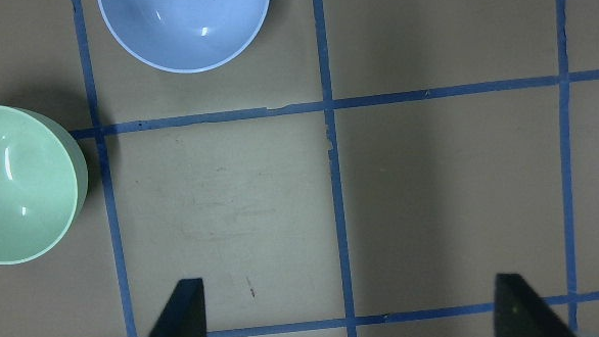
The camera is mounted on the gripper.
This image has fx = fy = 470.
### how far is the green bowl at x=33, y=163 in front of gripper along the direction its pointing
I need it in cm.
32.9

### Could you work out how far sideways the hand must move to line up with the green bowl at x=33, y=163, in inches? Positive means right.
-11.9

